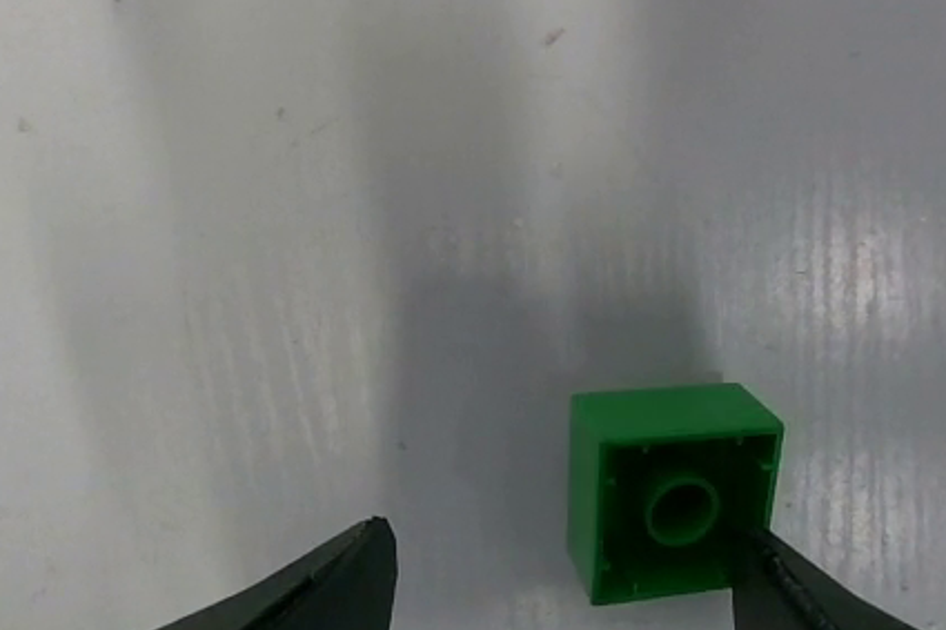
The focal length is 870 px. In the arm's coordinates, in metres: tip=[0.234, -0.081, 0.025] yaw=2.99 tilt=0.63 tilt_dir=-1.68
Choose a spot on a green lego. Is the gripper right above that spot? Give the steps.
Green lego: pixel (671, 464)
Spot straight below the gripper: (567, 519)
Gap right in the image ≈ 0.018 m
Gap up in the image ≈ 0.015 m
Image right, in the arm's axes = (cos(yaw), sin(yaw)) = (cos(2.99), sin(2.99)) = (-0.989, 0.151)
Image up, in the arm's axes = (-sin(yaw), cos(yaw)) = (-0.151, -0.989)
Move = gap right × image right + gap up × image up = 0.018 × (-0.989, 0.151) + 0.015 × (-0.151, -0.989) = (-0.020, -0.012) m
Target = tip + move = (0.234, -0.081) + (-0.020, -0.012) = (0.214, -0.093) m
Distance to move = √((-0.020)² + (-0.012)²) = 0.023 m
Lined up (within 0.02 m)? 0.023 ≥ 0.02, so no
